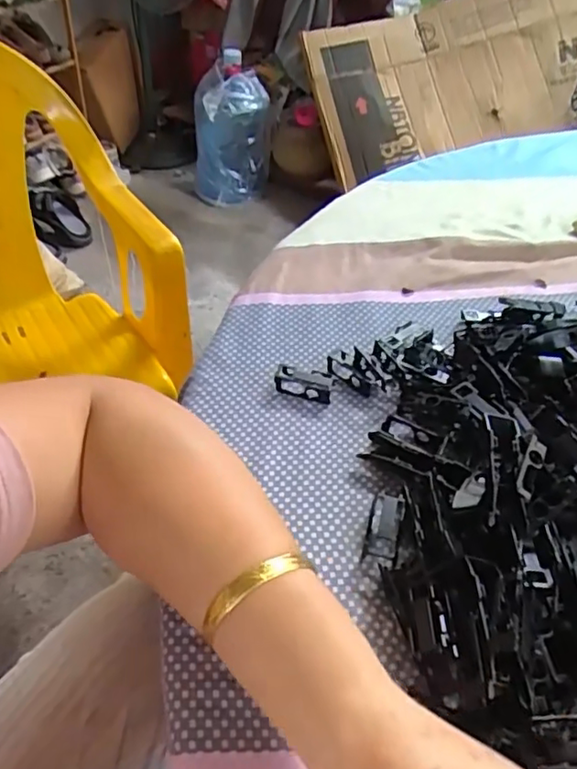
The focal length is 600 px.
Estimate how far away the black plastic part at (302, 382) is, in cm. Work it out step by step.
Edges: (273, 376), (331, 392)
Physical size ~ 4.0 cm
Apparent size = sqrt((331 - 273)**2 + (392 - 376)**2) = 60 px
Distance = focal length * physical size / apparent size = 600 * 4.0 / 60 = 40.0 cm
